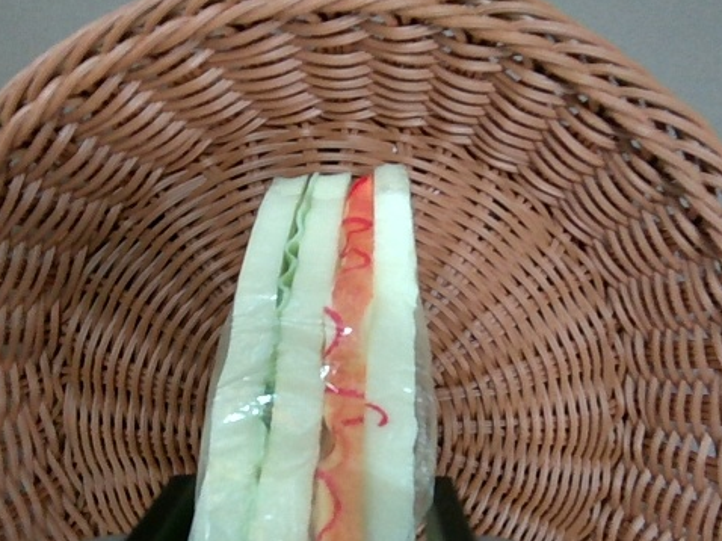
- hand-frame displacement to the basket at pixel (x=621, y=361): 11.2cm to the right, 2.4cm up, 6.2cm forward
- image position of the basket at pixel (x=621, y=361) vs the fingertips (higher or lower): higher
